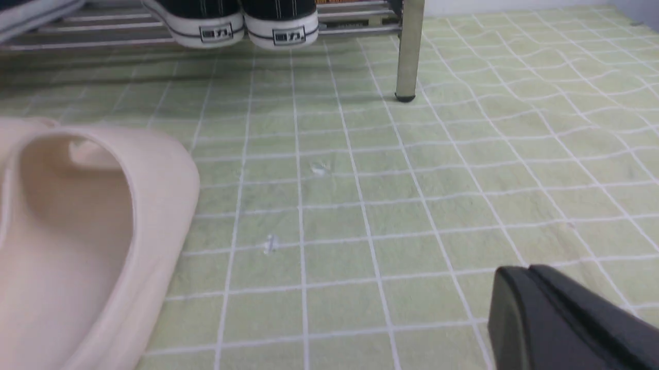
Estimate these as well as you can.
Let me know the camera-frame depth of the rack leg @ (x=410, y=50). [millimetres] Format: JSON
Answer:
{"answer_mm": 473}
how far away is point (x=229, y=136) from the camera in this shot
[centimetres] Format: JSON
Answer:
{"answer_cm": 45.6}
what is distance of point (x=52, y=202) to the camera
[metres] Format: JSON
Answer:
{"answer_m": 0.322}
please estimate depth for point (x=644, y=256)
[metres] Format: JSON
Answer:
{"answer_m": 0.309}
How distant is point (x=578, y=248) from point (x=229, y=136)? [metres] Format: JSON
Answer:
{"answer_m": 0.313}
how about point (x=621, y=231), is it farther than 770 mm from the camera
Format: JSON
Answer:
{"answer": false}
